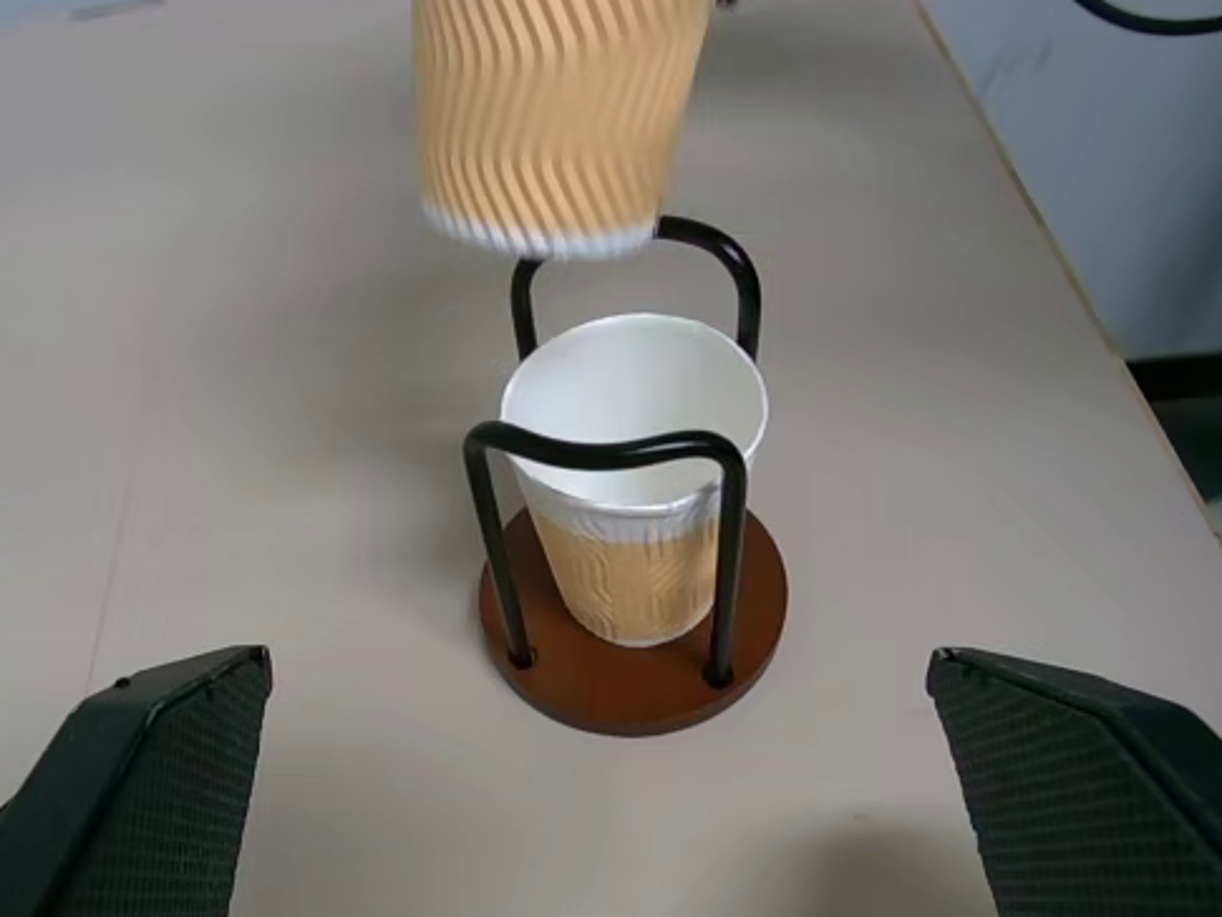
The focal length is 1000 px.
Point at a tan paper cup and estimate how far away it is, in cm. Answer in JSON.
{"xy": [550, 94], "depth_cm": 18.7}
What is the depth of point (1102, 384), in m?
0.375
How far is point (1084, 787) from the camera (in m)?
0.078
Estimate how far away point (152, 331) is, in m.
0.439
